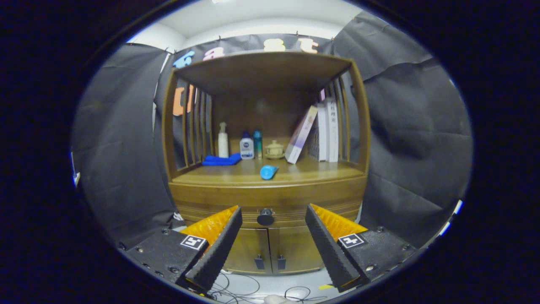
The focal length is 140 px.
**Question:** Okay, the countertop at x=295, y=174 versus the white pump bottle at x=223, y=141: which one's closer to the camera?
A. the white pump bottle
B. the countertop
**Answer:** B.

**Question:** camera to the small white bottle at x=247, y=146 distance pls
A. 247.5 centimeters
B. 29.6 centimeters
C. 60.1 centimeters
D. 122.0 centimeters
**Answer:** C.

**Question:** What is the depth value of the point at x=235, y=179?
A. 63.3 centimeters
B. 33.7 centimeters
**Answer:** B.

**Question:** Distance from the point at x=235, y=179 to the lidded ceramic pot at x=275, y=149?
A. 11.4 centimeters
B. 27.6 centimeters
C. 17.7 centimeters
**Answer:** B.

